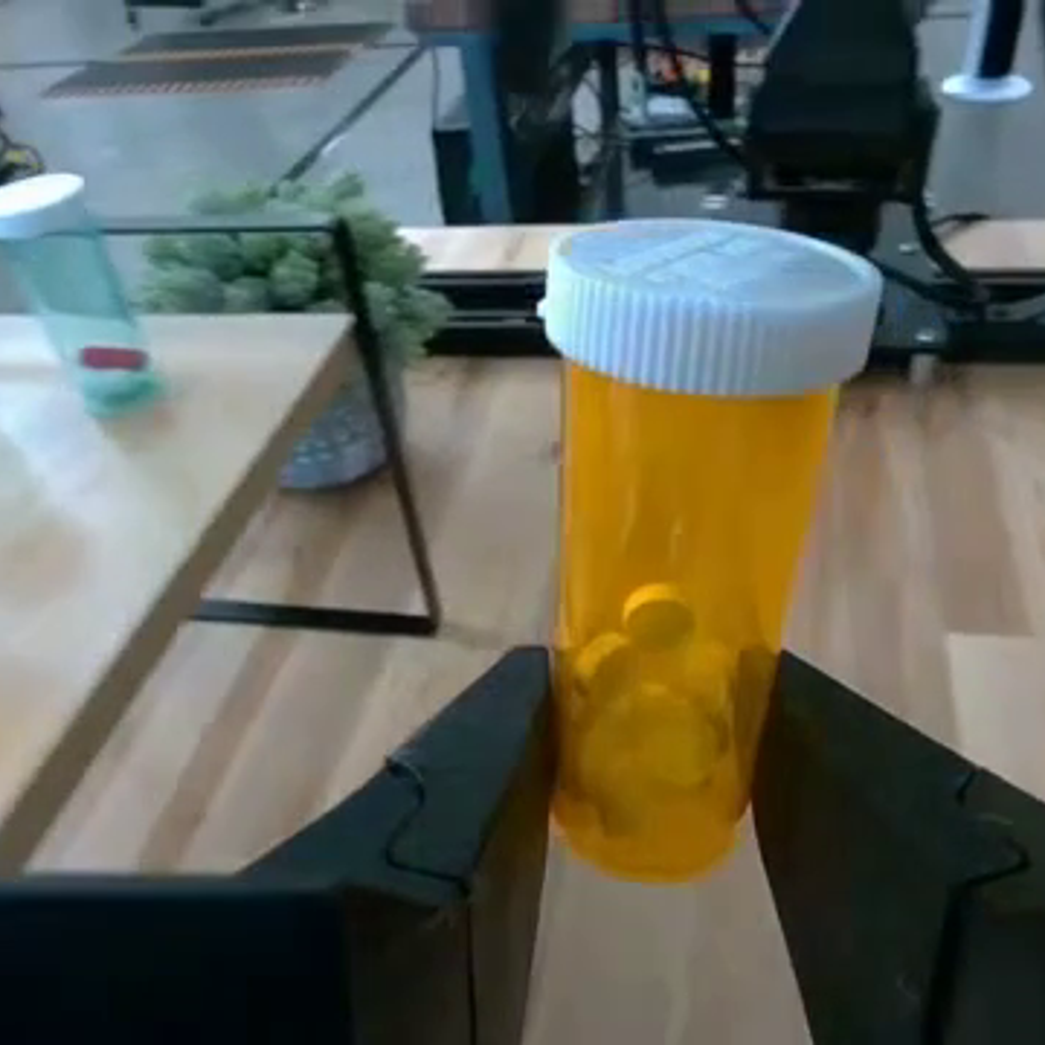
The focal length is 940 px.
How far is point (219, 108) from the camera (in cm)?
383.8
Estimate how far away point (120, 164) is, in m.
3.432
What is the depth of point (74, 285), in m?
0.254
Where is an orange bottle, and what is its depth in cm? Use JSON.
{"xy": [674, 567], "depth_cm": 8.2}
